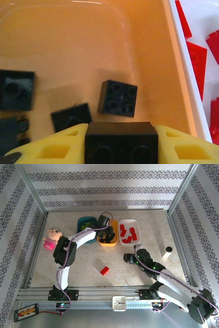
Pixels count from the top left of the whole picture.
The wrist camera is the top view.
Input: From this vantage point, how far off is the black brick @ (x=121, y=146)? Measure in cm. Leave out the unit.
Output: 7.6
